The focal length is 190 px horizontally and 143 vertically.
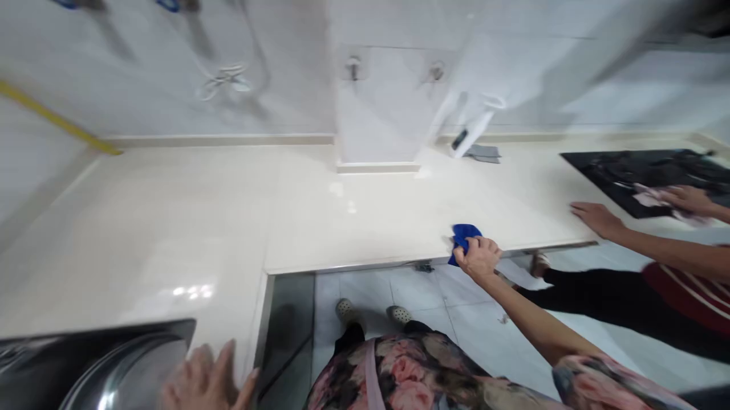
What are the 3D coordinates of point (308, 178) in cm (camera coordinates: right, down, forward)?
(-22.0, -12.5, 65.7)

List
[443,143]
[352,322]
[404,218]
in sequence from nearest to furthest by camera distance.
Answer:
[404,218] < [443,143] < [352,322]

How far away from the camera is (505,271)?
135.6 centimetres

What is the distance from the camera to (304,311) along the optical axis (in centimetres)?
102.7

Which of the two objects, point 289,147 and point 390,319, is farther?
point 390,319

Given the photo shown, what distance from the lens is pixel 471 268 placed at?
459mm

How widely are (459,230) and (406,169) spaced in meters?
0.32

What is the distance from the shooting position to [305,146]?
63.3 centimetres

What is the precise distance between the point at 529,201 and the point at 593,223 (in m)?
0.19

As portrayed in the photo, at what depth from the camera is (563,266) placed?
1.26 metres

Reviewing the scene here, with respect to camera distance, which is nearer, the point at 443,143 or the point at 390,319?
the point at 443,143

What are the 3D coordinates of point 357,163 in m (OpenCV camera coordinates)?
(-0.044, -0.184, 0.624)

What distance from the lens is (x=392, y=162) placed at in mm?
627

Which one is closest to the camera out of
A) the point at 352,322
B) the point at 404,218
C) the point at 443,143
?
the point at 404,218

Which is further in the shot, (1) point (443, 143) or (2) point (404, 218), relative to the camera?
(1) point (443, 143)

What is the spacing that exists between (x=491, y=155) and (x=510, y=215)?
0.33m

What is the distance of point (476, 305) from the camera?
3.889 feet

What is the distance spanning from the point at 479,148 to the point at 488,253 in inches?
22.70

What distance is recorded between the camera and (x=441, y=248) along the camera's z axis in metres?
0.51

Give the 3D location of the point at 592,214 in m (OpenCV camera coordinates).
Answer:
(0.748, 0.044, 0.627)

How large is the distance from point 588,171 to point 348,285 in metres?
1.40

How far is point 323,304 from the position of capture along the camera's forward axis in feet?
3.55

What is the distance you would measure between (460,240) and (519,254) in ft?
4.25
